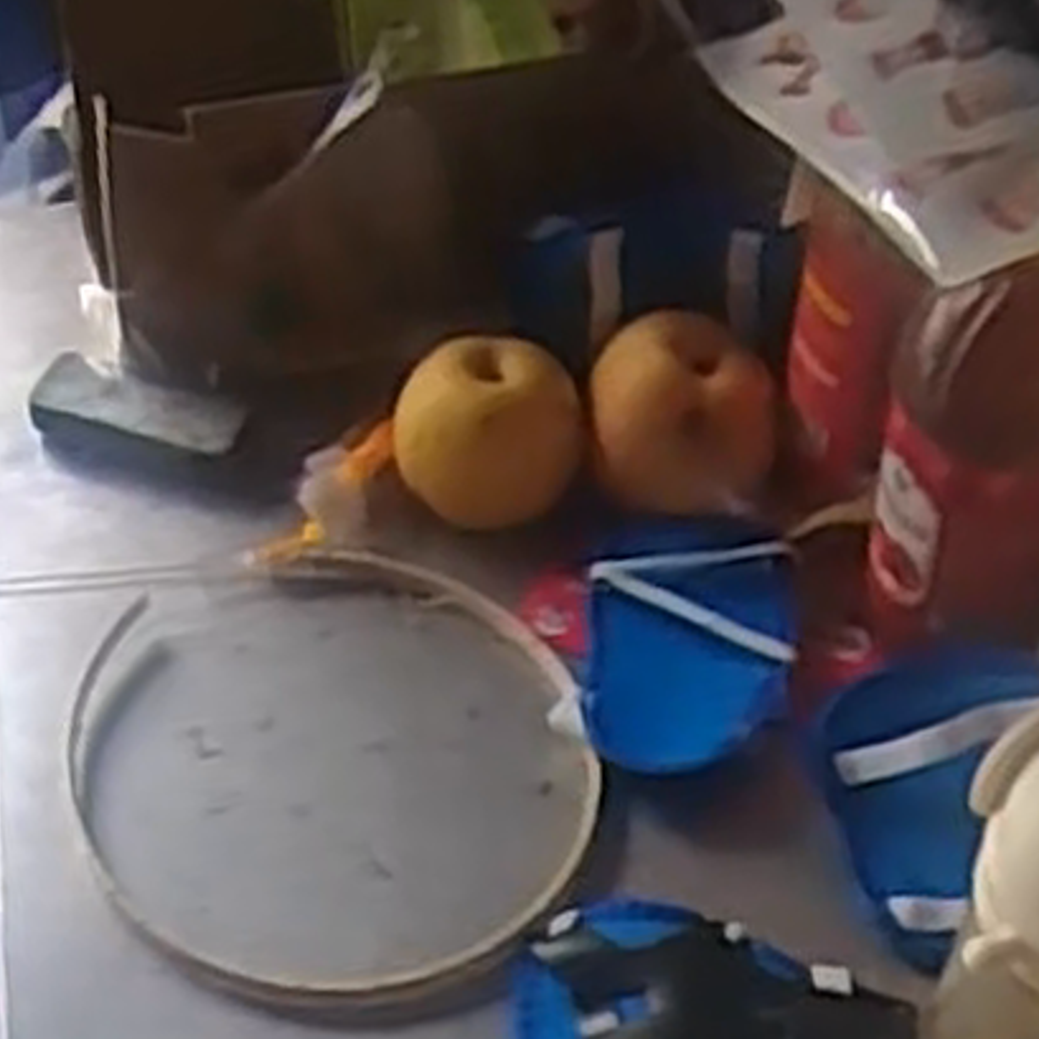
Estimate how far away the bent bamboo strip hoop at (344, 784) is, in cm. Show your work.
Endpoints: (64, 787), (606, 787)
Physical size ≈ 19.7 cm
Apparent size = 606 − 64 = 542 px
Focal length ≈ 2000 px
Distance = focal length × physical size ÷ apparent size = 2000 × 19.7 ÷ 542 = 72.7 cm
